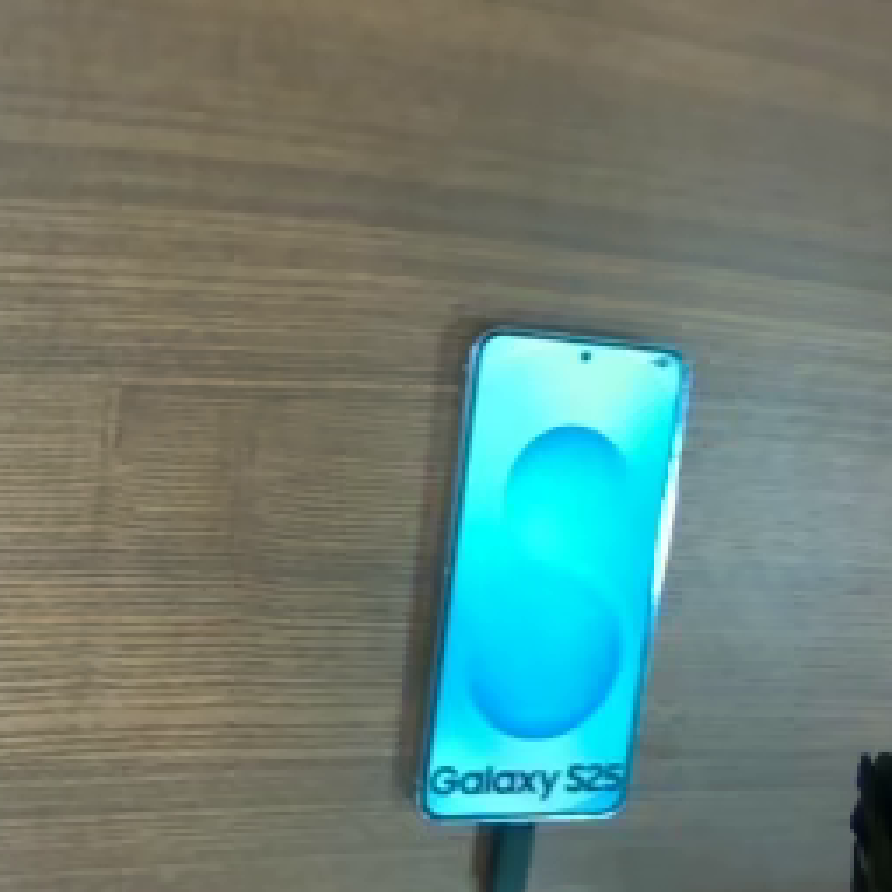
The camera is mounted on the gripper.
**Question:** I need the length of the phone. (in m) A rough figure will do.
**Answer:** 0.15 meters

**Question:** Please report the distance between the lens and the phone. (in m) A rough figure will do.
**Answer:** 0.33 meters

